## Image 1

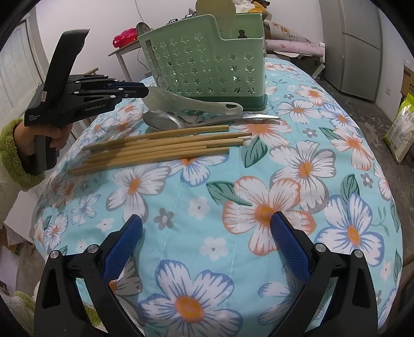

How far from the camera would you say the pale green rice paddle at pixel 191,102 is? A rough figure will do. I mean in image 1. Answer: 19 cm
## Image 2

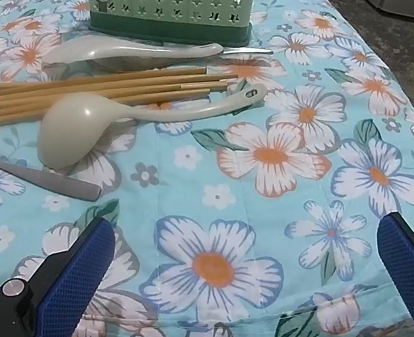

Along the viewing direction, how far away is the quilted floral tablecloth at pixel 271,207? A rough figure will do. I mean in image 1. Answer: 11 cm
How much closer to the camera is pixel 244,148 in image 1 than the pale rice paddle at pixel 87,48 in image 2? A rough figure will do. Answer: 10 cm
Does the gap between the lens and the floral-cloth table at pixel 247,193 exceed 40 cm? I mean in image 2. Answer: Nope
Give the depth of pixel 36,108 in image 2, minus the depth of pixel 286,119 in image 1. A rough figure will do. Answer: 5 cm
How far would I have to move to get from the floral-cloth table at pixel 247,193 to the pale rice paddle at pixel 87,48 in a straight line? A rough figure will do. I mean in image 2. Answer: 19 cm
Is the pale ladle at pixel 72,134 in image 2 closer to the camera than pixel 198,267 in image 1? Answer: Nope
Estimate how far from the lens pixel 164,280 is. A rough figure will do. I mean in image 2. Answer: 15 cm
